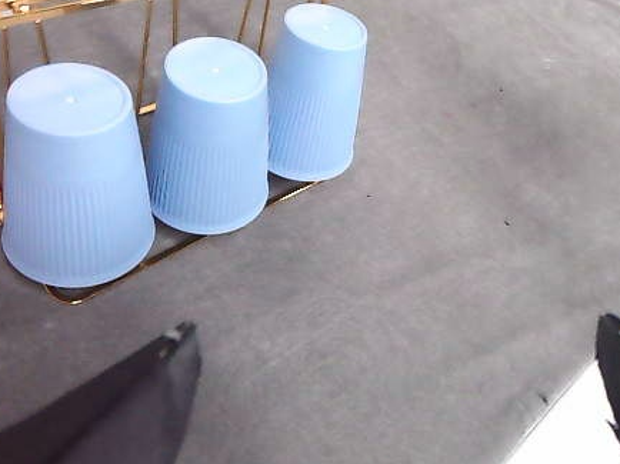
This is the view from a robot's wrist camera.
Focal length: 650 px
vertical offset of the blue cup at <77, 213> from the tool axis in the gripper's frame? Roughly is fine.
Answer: 6 cm down
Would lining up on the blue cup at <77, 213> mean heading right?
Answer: no
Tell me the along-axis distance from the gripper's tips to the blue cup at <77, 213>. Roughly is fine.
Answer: 21 cm
